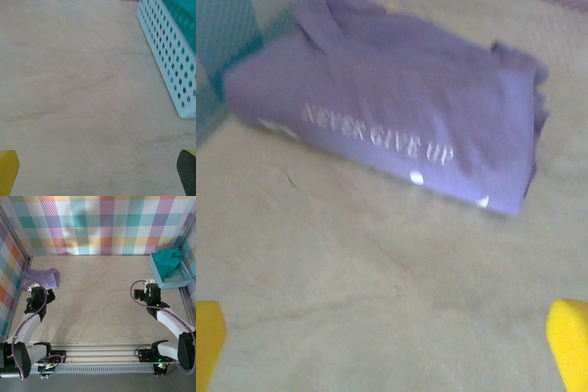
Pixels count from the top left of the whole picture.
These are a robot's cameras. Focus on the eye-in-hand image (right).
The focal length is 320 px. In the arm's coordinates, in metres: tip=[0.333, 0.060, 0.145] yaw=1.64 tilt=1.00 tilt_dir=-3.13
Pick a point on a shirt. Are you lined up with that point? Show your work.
Shirt: at (395, 139)
Going straight down, the gripper lands at: (366, 355)
Offset right in the picture ≈ 0.017 m
Offset up in the picture ≈ 0.139 m
Picture right, in the arm's axes = (cos(yaw), sin(yaw)) = (cos(1.64), sin(1.64)) = (-0.069, 0.998)
Picture up, in the arm's axes = (-sin(yaw), cos(yaw)) = (-0.998, -0.069)
Move = offset right · picture right + offset up · picture up = 0.017 · (-0.069, 0.998) + 0.139 · (-0.998, -0.069) = (-0.140, 0.007) m
Target = tip + move = (0.333, 0.060) + (-0.140, 0.007) = (0.193, 0.067) m
Distance to move = √((-0.140)² + 0.007²) = 0.140 m
Lined up (within 0.02 m)? 0.140 ≥ 0.02, so no
